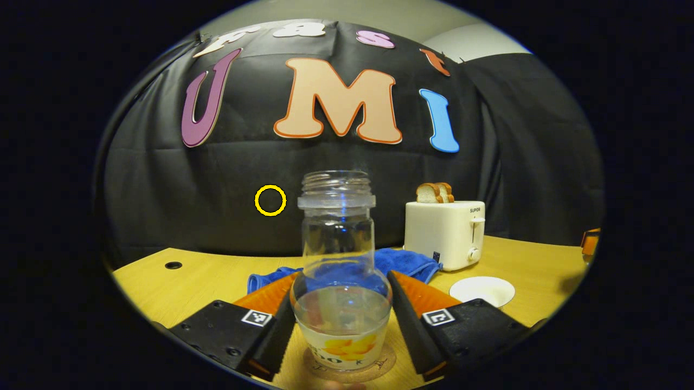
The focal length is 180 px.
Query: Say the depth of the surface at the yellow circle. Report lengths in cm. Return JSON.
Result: {"answer_cm": 20.0}
